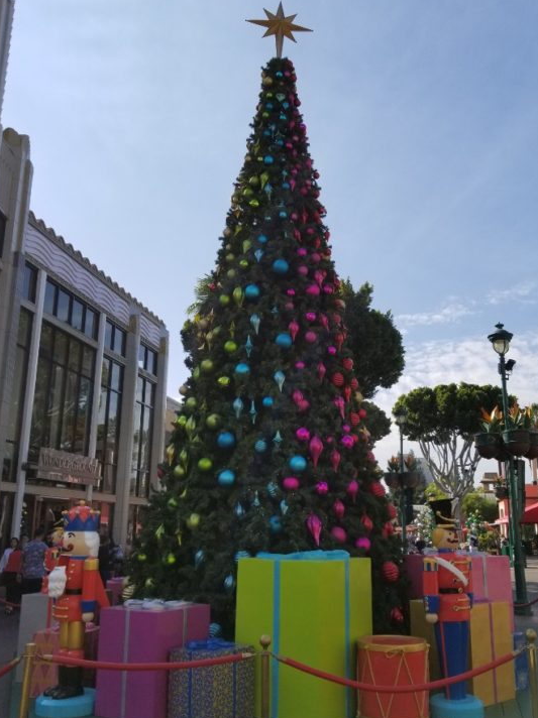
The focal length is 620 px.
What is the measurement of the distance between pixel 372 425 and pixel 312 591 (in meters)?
15.9

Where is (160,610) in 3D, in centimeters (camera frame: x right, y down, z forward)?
(-102, 238, 578)

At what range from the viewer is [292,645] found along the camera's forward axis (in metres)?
5.55

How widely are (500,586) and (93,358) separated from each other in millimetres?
20084

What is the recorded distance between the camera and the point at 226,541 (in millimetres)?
7259

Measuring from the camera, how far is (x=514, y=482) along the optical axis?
45.5 ft

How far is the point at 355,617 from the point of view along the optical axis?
5.88 meters

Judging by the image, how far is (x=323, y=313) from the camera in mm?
8495

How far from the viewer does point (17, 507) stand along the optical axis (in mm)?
18890

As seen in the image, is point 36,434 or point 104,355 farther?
point 104,355

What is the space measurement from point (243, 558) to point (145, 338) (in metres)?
24.3

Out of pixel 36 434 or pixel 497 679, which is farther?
pixel 36 434

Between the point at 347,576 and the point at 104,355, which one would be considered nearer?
the point at 347,576

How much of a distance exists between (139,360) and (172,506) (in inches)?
869

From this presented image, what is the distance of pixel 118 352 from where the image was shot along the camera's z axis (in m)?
27.3

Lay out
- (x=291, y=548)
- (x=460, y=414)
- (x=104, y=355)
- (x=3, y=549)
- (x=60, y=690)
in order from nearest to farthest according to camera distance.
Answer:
(x=60, y=690) < (x=291, y=548) < (x=3, y=549) < (x=104, y=355) < (x=460, y=414)

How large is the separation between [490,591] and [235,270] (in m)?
5.33

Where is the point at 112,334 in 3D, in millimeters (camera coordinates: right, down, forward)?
(-6812, -1074, 27032)

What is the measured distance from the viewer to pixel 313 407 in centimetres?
771

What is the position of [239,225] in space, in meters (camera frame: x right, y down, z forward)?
(-0.43, -1.97, 9.14)

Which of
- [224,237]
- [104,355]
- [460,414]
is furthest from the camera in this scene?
[460,414]

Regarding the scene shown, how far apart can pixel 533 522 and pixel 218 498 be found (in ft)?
151

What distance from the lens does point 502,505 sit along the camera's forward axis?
59.6 m
